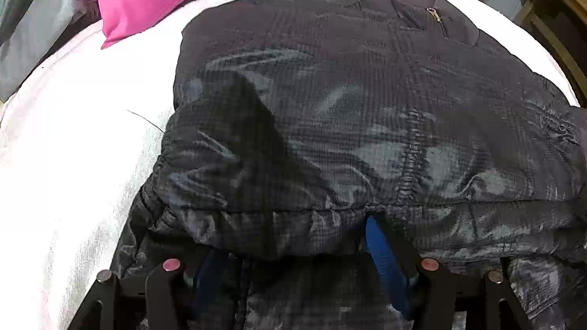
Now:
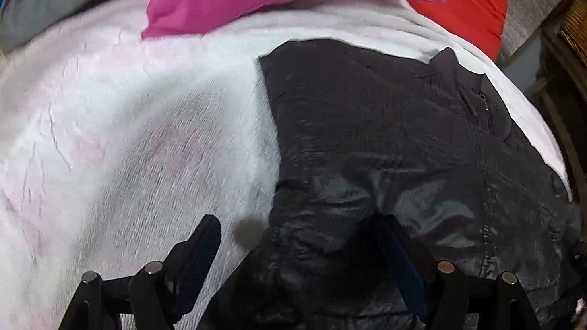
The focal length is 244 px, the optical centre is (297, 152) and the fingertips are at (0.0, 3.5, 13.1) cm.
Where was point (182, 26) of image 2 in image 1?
[125, 32]
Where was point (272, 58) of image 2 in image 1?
[188, 26]
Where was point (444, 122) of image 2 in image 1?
[351, 25]
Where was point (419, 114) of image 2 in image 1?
[316, 23]
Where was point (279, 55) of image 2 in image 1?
[194, 22]
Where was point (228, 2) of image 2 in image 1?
[157, 0]
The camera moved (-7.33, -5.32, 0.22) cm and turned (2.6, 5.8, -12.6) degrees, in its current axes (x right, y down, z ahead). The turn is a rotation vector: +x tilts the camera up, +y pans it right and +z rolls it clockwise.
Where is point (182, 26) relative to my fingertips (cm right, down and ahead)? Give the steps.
Same point in image 1: (125, 32)
Lens distortion: too large to triangulate
Estimated depth ≈ 19.1 cm
Right of the camera ≈ -10.9 cm
Down from the camera ≈ -12.0 cm
From the fingertips = (right, down, depth) - fingertips = (-10.9, -12.0, 19.1) - (0.0, 3.5, 13.1) = (-10.9, -15.5, 6.0) cm
Between the fingers? no
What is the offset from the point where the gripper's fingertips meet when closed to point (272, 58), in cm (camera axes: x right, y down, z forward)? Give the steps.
Same point in image 1: (188, 26)
Lens distortion: too large to triangulate
Estimated depth ≈ 18.1 cm
Right of the camera ≈ -2.0 cm
Down from the camera ≈ -7.3 cm
From the fingertips = (right, down, depth) - fingertips = (-2.0, -7.3, 18.1) - (0.0, 3.5, 13.1) = (-2.0, -10.8, 5.0) cm
Between the fingers? no
